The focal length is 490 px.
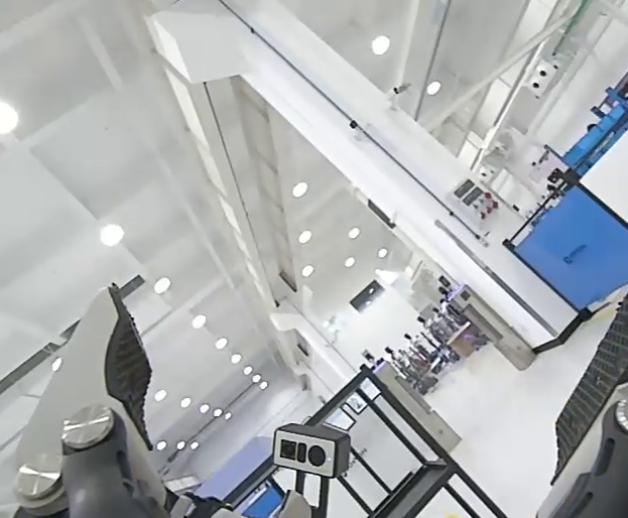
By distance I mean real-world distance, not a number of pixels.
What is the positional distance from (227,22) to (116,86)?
104.6 centimetres

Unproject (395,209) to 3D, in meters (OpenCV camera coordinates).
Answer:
(0.518, -0.336, 3.235)

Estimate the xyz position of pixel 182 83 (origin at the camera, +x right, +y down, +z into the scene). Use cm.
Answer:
(-94.7, -125.4, 360.1)

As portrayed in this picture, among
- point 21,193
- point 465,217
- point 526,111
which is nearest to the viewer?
point 465,217

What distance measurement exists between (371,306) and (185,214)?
2064 millimetres

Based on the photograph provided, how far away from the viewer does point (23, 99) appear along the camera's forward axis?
3.319 meters

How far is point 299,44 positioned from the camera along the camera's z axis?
10.589ft

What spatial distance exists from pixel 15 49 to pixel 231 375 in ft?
13.795

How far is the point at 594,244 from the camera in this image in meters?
3.016

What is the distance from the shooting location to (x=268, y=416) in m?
5.953

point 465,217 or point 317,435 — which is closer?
point 317,435

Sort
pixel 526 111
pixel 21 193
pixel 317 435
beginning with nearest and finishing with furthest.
pixel 317 435 → pixel 21 193 → pixel 526 111

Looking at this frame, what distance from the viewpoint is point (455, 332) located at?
469.3 cm

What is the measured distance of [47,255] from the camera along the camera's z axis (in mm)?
4177

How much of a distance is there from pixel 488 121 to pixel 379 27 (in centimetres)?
171.7

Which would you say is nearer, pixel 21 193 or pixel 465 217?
pixel 465 217

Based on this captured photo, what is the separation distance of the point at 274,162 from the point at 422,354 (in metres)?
2.352

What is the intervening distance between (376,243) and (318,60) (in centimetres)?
251.3

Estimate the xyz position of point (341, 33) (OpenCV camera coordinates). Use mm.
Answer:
(205, -1973, 4236)

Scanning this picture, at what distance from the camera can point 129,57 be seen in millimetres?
3597

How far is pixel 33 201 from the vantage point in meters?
3.789

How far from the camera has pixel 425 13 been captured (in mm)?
4231

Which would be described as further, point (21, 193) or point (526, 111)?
point (526, 111)
